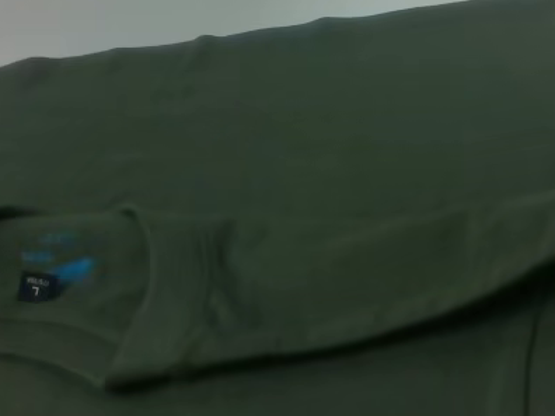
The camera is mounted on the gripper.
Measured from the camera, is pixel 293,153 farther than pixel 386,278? Yes.
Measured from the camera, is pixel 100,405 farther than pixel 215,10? No.
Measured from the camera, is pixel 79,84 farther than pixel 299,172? Yes.
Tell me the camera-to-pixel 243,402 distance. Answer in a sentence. Pixel 243,402 sits about 29.7 cm away.
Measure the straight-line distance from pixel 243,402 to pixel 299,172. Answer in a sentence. They're about 14.5 cm apart.
